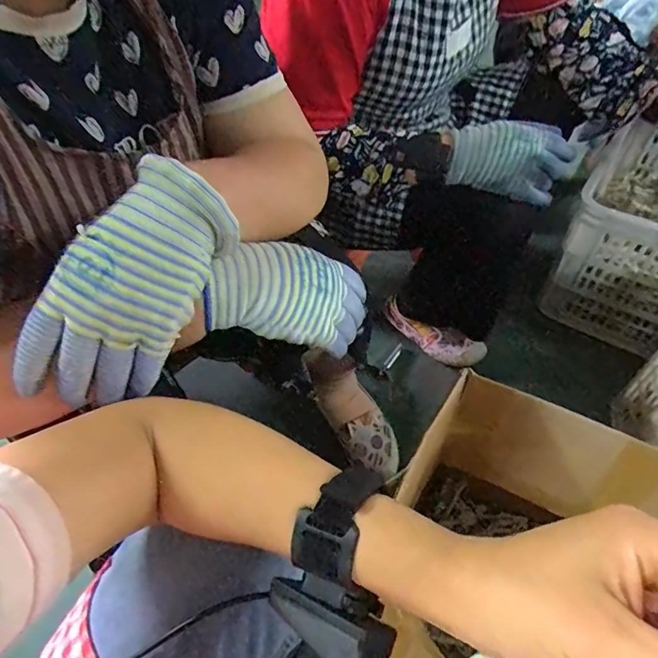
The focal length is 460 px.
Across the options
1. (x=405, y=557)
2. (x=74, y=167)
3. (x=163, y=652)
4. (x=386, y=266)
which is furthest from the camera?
(x=386, y=266)

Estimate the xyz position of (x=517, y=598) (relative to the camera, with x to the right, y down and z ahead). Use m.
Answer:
(0.075, 0.107, 0.183)

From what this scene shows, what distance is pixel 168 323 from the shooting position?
292mm

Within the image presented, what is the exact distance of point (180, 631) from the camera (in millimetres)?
284

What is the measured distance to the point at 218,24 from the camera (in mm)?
422

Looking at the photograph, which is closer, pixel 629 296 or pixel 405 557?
pixel 405 557

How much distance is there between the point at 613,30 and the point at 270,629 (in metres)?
0.871

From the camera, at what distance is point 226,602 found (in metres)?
0.287

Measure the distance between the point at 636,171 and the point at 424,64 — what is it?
24.28 inches

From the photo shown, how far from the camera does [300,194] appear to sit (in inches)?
16.88

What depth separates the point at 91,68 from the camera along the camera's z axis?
0.368m

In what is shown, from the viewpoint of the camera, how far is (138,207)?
298 mm

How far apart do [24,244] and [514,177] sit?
526mm

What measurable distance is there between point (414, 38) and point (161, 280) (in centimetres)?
46.4

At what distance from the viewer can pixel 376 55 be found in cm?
57.0

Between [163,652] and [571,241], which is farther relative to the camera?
[571,241]

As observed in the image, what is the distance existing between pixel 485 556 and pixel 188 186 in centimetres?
26.9

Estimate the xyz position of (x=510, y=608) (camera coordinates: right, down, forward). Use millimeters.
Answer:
(73, 112, 184)

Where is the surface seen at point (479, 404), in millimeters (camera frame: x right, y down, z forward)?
(158, 79, 480)

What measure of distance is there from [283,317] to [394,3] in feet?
1.343

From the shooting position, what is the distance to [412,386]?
89.8 centimetres

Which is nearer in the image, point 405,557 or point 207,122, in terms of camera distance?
point 405,557

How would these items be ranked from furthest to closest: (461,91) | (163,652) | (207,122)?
(461,91)
(207,122)
(163,652)
